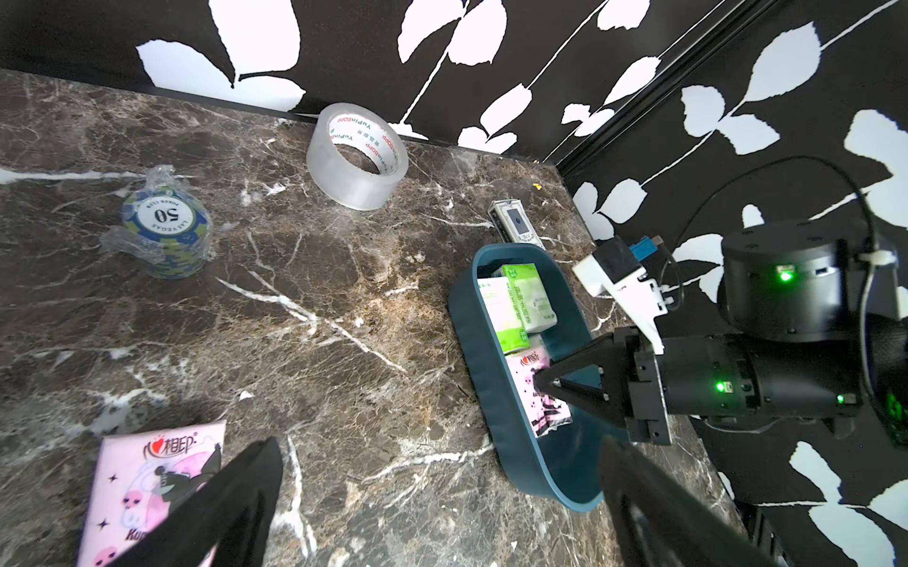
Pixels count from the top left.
the white gadget located at column 516, row 220 depth: 488mm
sideways alignment to the white gadget located at column 516, row 220: right: 107mm
